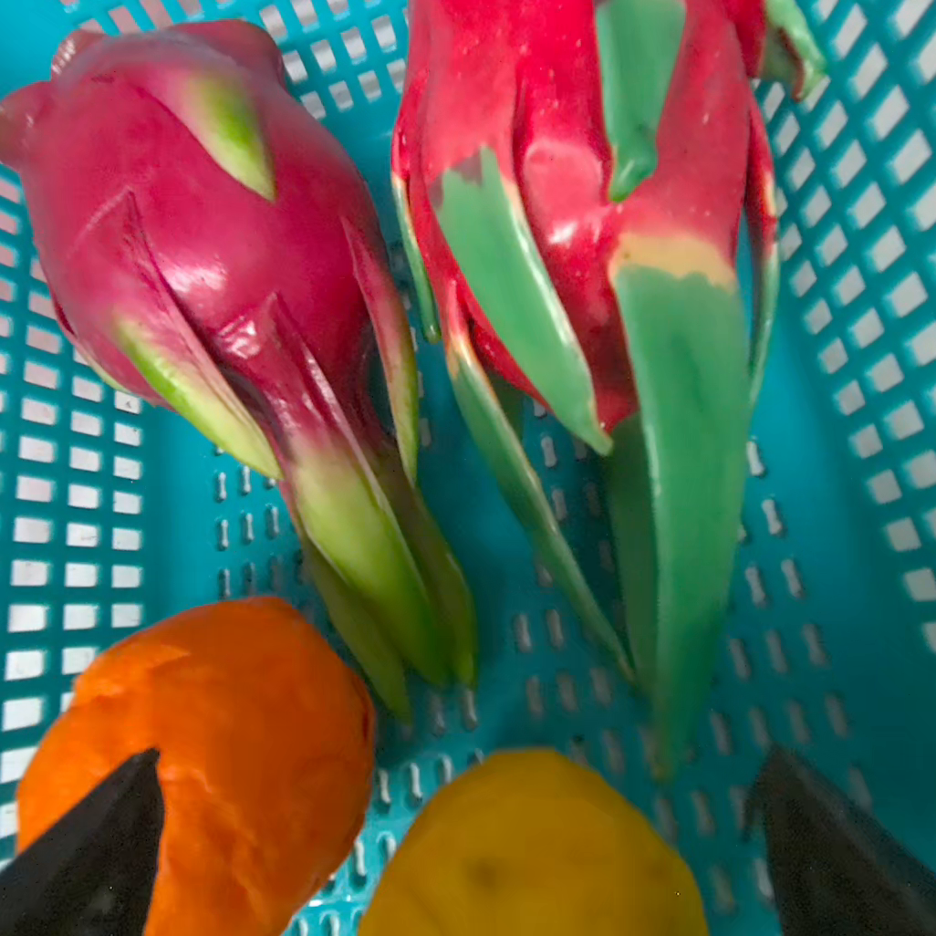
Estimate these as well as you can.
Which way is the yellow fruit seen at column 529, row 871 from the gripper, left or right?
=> right
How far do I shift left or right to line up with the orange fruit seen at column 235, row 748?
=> left by 1.7 inches
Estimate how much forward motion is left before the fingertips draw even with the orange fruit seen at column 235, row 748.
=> 0.8 inches
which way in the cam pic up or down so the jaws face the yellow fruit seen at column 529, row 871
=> down
